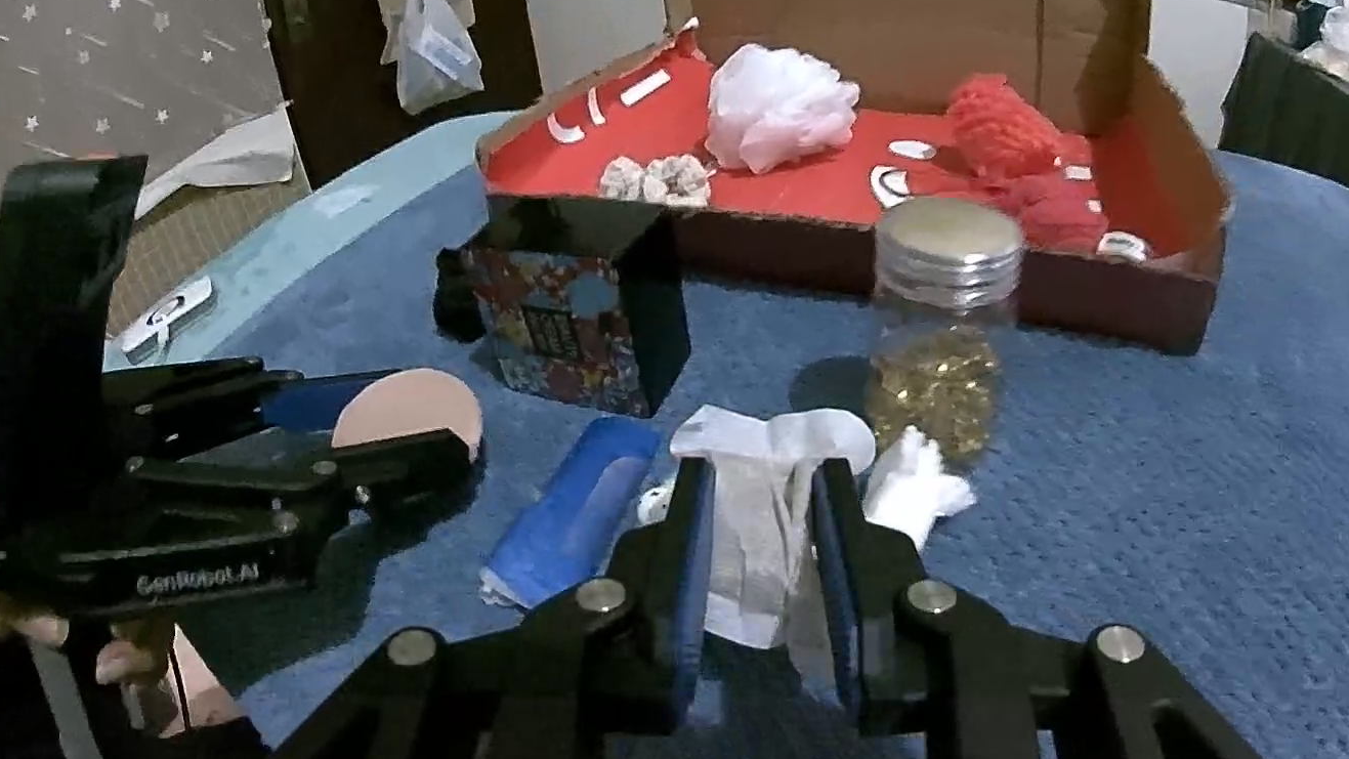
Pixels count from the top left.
Q: Is it false that the metal lid sits left of the photo's centre?
A: yes
Q: Where, right or left, would the cardboard box near (911,16) be in a top-bottom flipped copy of the picture?
A: right
Q: Pushing the cardboard box near (911,16) from its left side in the image, would it travel toward the edge or the middle of the photo?
A: the edge
Q: If the metal lid slid sideways at a constant speed, which way, right or left, would get it out of the photo later?
A: left
